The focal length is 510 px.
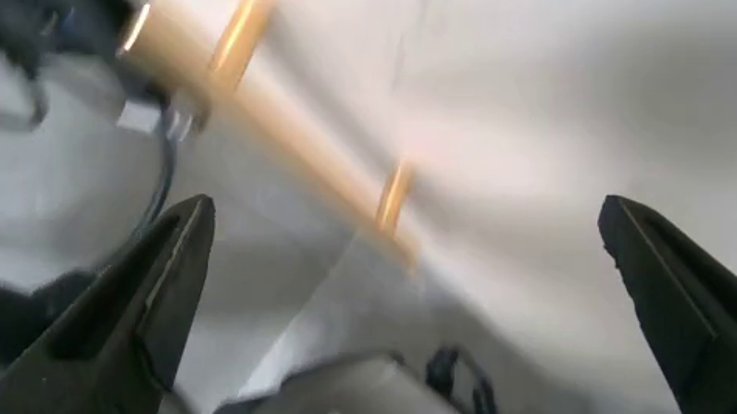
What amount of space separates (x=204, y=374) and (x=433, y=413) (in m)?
0.538

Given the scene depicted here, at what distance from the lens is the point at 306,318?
3.172 feet

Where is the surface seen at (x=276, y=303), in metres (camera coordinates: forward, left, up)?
(0.951, 0.173, -0.181)

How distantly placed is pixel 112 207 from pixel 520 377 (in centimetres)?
63.6

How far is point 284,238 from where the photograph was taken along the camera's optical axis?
35.31 inches

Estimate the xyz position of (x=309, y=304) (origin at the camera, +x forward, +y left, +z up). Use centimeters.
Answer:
(98.0, 11.5, -19.0)

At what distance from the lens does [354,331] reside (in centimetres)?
89.8

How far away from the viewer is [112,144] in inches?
27.07

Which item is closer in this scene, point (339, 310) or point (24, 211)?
point (24, 211)

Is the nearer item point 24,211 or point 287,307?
point 24,211

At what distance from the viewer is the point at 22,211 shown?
0.667 meters

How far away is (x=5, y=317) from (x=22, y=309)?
0.80 inches

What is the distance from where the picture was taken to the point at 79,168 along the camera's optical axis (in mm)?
676

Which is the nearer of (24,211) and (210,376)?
(24,211)

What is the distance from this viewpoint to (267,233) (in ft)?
2.862

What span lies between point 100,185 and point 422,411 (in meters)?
0.524

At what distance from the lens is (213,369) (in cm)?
95.1

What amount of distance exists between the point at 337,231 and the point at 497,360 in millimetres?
379

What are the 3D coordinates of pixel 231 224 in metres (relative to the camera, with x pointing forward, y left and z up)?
(0.825, 0.222, -0.028)

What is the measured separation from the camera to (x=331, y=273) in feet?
3.242

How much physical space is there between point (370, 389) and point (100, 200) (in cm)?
45.4
